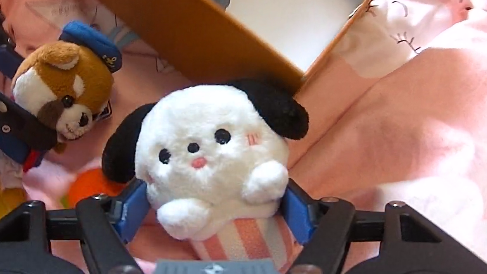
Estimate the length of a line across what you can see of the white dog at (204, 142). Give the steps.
Real size ≈ 5.9 cm
Edge pixels: (185, 87), (232, 221)
Size in pixels = √((232 - 185)² + (221 - 87)²) = 142 px
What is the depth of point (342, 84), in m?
0.27
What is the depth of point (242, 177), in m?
0.11
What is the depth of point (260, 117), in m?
0.12
